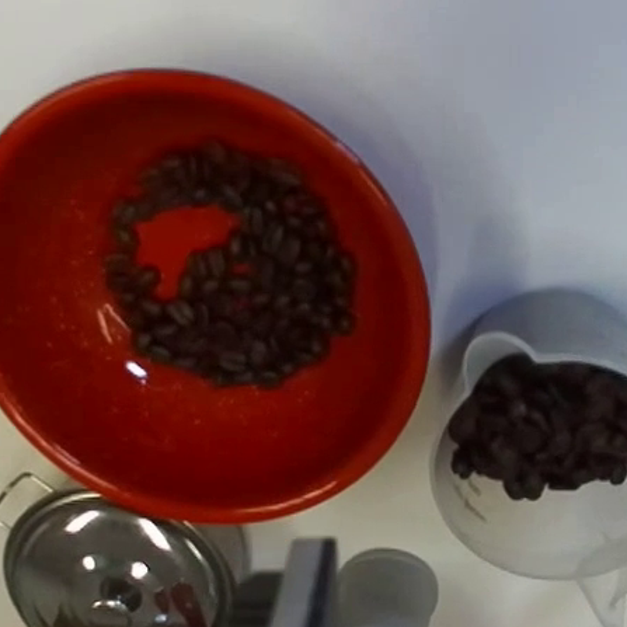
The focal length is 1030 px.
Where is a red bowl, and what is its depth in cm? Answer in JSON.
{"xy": [204, 455], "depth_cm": 39.6}
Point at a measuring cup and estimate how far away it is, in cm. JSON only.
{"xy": [584, 535], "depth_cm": 35.8}
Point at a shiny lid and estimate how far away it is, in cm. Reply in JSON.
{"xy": [117, 574], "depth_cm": 41.5}
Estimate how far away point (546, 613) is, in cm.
45.9
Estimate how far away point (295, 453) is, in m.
0.384
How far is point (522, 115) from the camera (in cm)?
35.2
